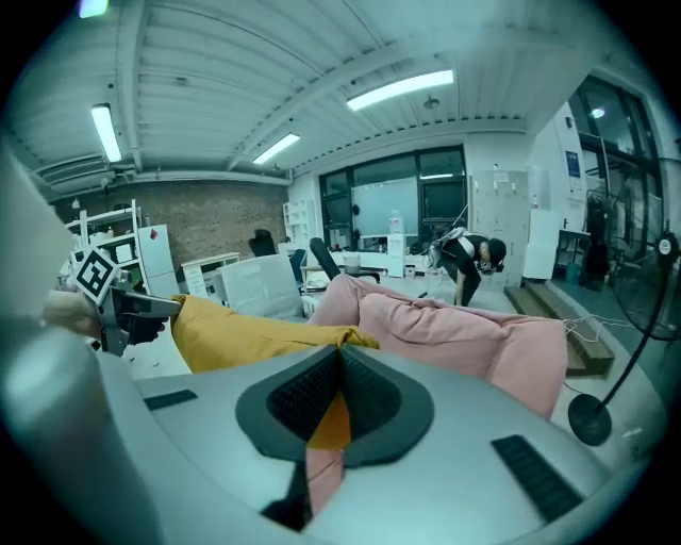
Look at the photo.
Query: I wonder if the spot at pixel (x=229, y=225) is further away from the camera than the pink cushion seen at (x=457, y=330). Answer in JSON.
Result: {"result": true}
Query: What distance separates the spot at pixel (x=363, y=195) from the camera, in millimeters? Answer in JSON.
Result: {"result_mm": 3654}
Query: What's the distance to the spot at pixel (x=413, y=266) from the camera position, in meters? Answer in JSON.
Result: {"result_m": 2.945}
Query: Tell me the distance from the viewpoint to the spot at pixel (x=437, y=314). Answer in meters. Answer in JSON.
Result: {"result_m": 0.324}
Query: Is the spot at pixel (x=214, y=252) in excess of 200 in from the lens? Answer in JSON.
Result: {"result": false}
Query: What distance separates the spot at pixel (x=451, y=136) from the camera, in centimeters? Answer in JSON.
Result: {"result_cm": 206.0}
